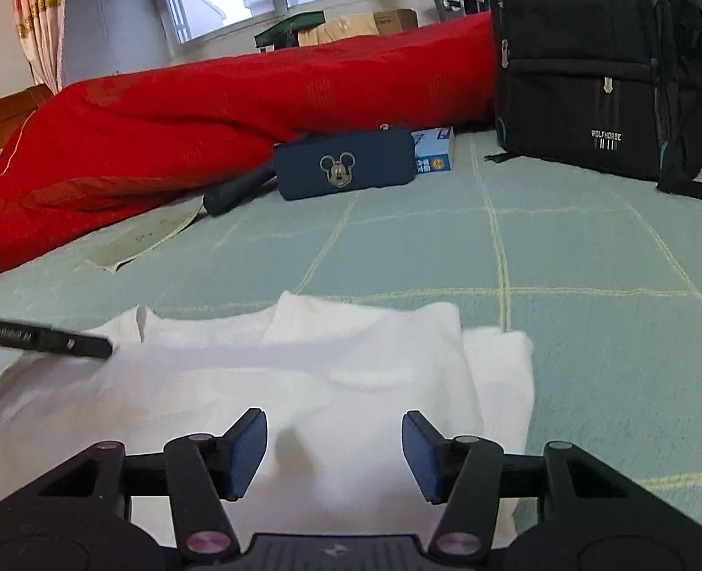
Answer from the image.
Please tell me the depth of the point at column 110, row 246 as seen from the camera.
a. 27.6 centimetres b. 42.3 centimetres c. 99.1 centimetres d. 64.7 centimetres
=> d. 64.7 centimetres
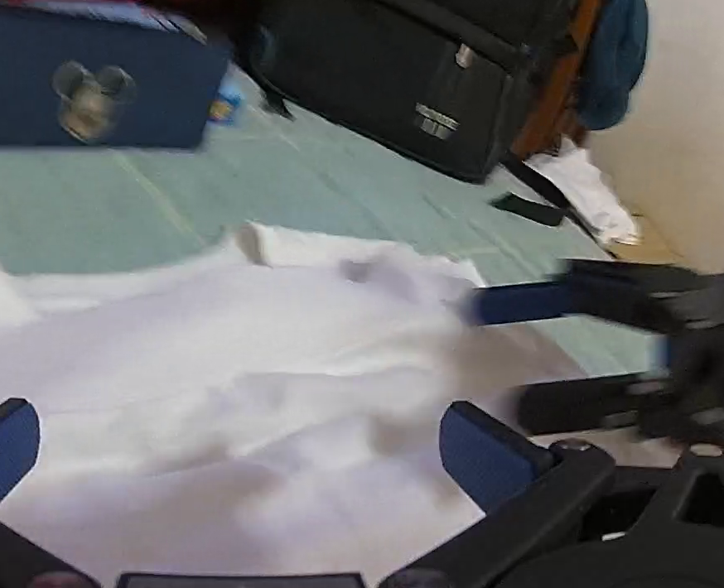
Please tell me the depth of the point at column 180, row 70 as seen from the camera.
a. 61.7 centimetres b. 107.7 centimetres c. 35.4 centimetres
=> c. 35.4 centimetres
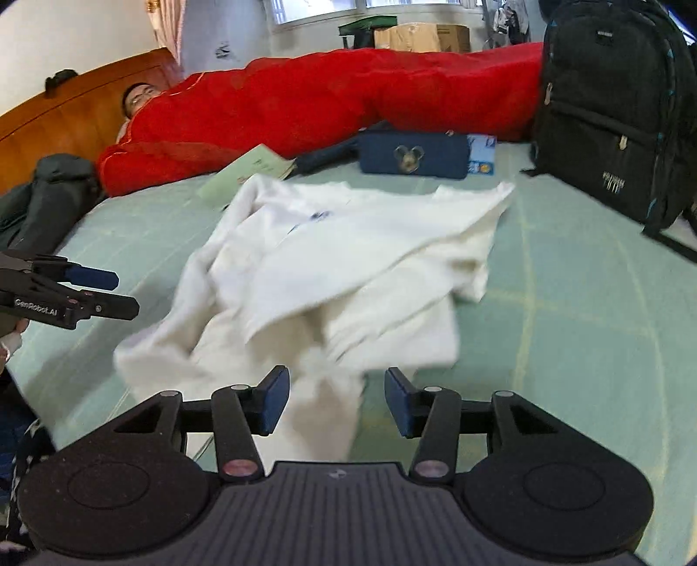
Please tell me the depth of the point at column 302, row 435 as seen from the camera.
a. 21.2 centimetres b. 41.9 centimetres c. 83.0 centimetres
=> a. 21.2 centimetres
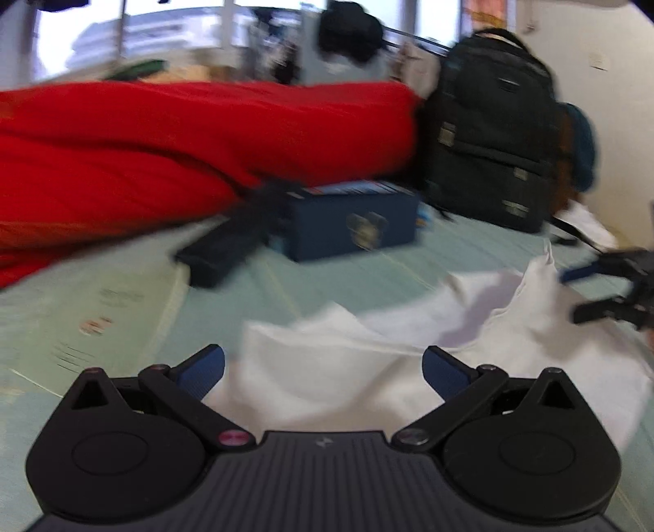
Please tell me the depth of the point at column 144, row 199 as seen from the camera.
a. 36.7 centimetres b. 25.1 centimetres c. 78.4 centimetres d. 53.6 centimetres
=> a. 36.7 centimetres
